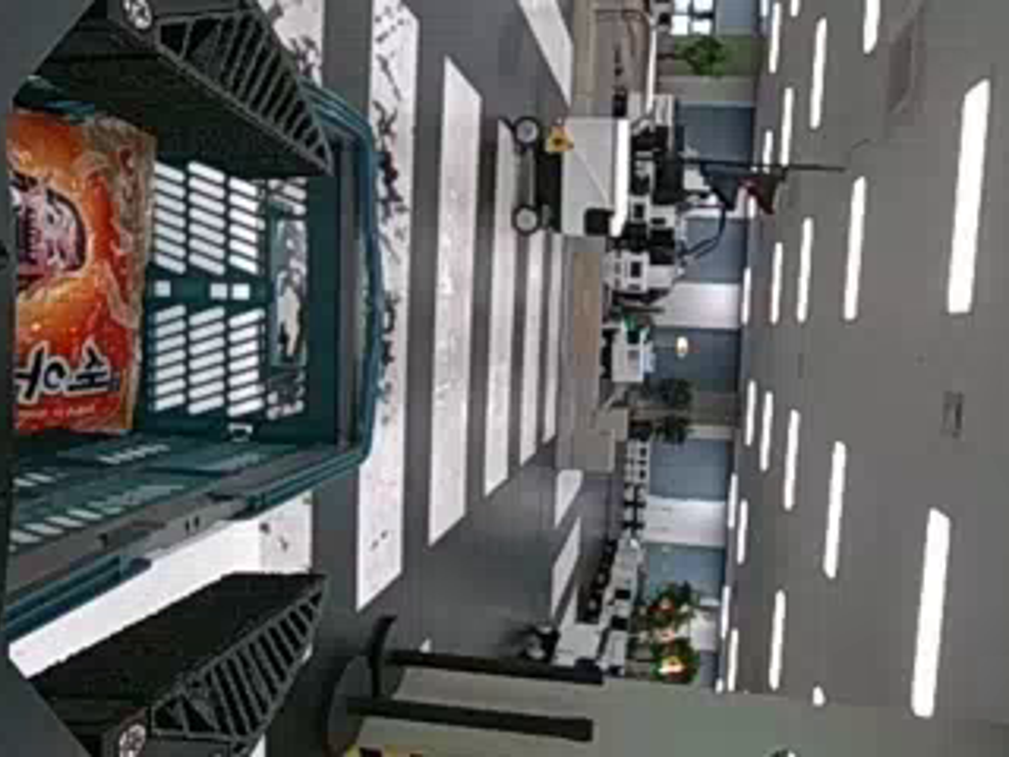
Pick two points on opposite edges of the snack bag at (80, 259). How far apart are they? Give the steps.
True span ≈ 15.1 cm
Endpoints: (80, 124), (80, 430)
Apparent span = 430 − 124 = 306 px
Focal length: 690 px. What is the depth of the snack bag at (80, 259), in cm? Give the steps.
Depth = focal length × true span ÷ apparent span = 690 × 15.1 ÷ 306 = 34.0 cm
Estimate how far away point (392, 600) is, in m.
2.809
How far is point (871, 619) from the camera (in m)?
5.077
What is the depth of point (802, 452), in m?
8.101
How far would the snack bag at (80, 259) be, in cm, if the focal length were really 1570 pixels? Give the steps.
Depth = focal length × true span ÷ apparent span = 1570 × 15.1 ÷ 306 = 77.5 cm
